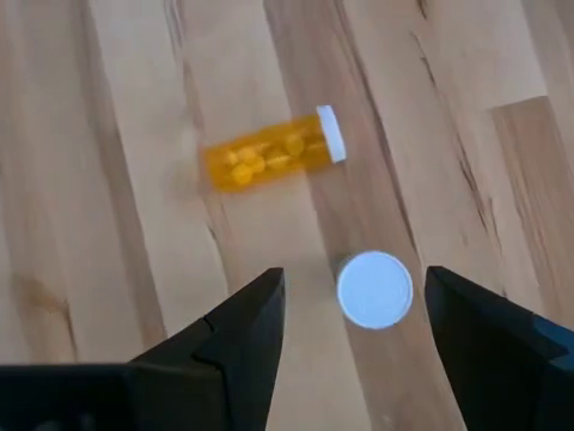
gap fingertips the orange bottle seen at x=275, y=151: 9.9 cm
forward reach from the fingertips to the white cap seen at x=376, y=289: 2.1 cm
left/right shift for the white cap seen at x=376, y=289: Right 0.7 cm
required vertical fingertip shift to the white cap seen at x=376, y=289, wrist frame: Down 1.5 cm
